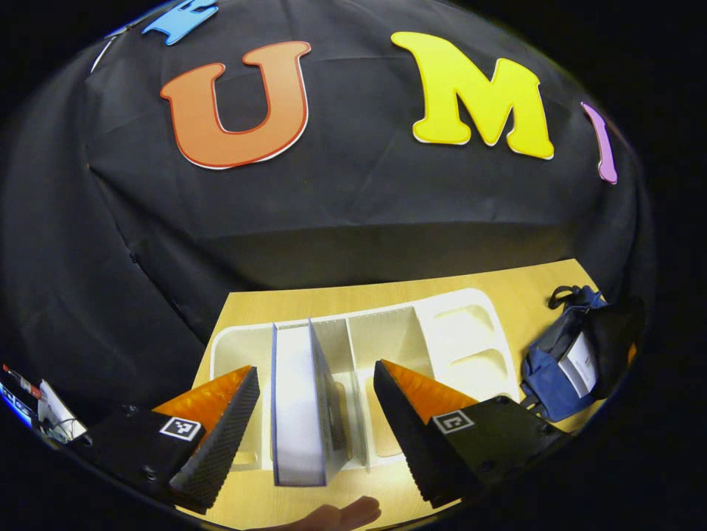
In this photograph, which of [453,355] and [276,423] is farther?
[453,355]

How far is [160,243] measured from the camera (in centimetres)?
42.8

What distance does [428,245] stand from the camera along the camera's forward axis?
0.477 meters

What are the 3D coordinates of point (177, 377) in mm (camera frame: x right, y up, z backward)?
(-574, -438, -531)

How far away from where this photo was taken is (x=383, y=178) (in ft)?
1.281

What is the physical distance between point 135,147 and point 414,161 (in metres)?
0.565

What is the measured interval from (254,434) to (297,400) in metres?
0.198

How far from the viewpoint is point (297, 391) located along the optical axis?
0.474ft

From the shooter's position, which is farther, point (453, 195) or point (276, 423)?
point (453, 195)

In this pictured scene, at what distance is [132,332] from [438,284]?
822mm

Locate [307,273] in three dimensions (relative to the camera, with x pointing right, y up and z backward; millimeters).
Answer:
(-103, -22, -517)

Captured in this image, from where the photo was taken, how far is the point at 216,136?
306 millimetres

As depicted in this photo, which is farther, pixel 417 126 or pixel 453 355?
pixel 417 126

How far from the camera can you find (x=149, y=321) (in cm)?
45.4

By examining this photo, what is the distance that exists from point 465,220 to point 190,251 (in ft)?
2.045

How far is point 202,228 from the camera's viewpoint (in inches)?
16.41

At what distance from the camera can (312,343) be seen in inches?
7.14

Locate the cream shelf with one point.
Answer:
(357,346)
